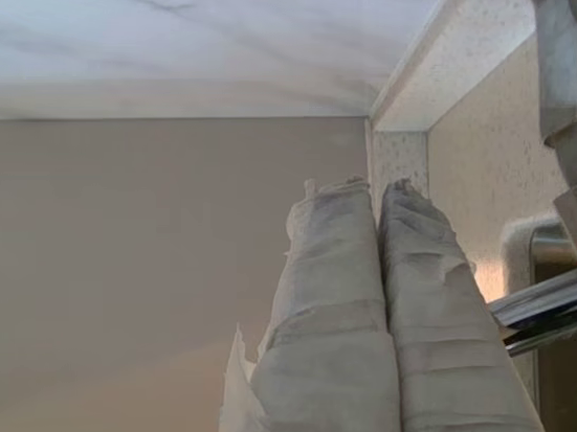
What's the camera depth reading for the spot at (203, 317)?
Options: 2.17 m | 1.06 m | 0.25 m | 0.52 m
Answer: 0.52 m
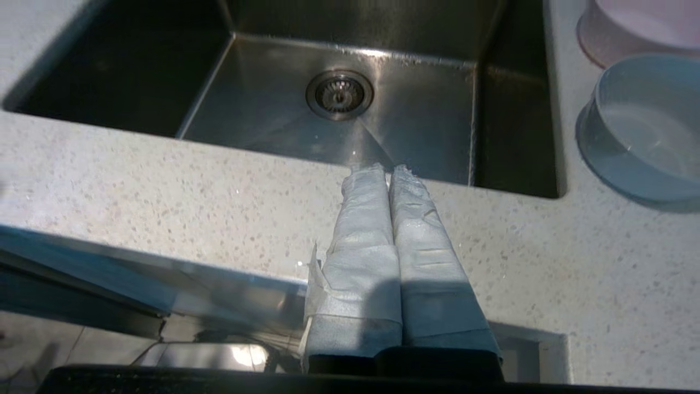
What's the camera depth reading for the spot at (666, 140)?
Options: 0.54 m | 0.29 m | 1.02 m
Answer: 0.29 m
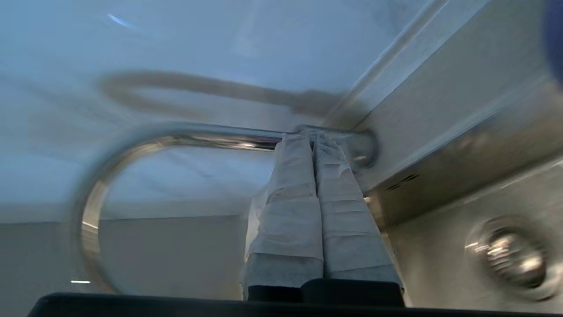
What's the camera depth reading for the spot at (102, 123)?
Options: 0.33 m | 0.16 m | 0.72 m | 0.07 m
Answer: 0.33 m
